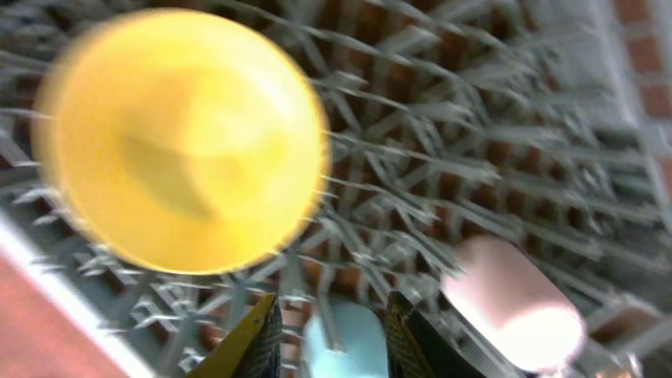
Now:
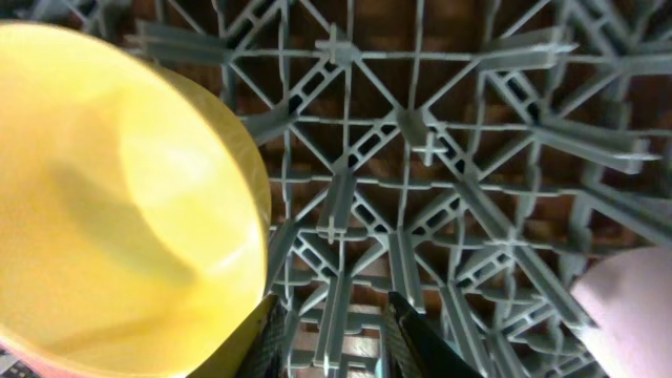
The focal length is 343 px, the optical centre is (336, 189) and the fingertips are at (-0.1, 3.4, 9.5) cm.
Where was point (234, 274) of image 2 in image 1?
[249, 219]
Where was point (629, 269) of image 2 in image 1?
[483, 249]
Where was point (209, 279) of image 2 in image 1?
[225, 219]
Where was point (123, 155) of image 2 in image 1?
[187, 113]
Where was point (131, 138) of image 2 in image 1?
[202, 105]
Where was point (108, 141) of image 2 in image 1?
[181, 102]
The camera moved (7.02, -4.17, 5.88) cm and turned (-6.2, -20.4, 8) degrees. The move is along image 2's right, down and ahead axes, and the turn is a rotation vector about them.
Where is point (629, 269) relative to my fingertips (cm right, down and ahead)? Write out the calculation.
Match in image 1: (483, 249)
Lens distortion: small
Corrected for the turn = (483, 249) rotated by (6.2, 20.4, -8) degrees = (666, 186)
Parallax in y = 186 - 269 = -83 px
Pixels from centre = 186 - 189 = -3 px
Depth = (focal length · move down - pixels from centre · move ahead) / parallax = (343 · (-4.17) - (-3) · 5.88) / (-83) = (-1430.31 - (-17.64)) / (-83) = -1412.67 / (-83) = 17.0 cm
Right of the camera ≈ 14.7 cm
Down from the camera ≈ 4.0 cm
From the fingertips = (right, down, depth) - fingertips = (14.7, 4.0, 17.0) - (-0.1, 3.4, 9.5) = (14.8, 0.6, 7.5) cm
Between the fingers? no
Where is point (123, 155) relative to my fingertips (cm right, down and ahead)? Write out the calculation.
Match in image 1: (187, 113)
Lens distortion: small
Corrected for the turn = (187, 113) rotated by (6.2, 20.4, -8) degrees = (304, 93)
Parallax in x = 304 - 123 = 181 px
Pixels from centre = 304 - 336 = -32 px
Depth = (focal length · move right - pixels from centre · move ahead) / parallax = (343 · 7.02 - (-32) · 5.88) / 181 = (2407.86 - (-188.16)) / 181 = 2596.02 / 181 = 14.3 cm
Right of the camera ≈ -9.0 cm
Down from the camera ≈ -1.4 cm
From the fingertips = (right, down, depth) - fingertips = (-9.0, -1.4, 14.3) - (-0.1, 3.4, 9.5) = (-8.9, -4.8, 4.8) cm
Between the fingers? no
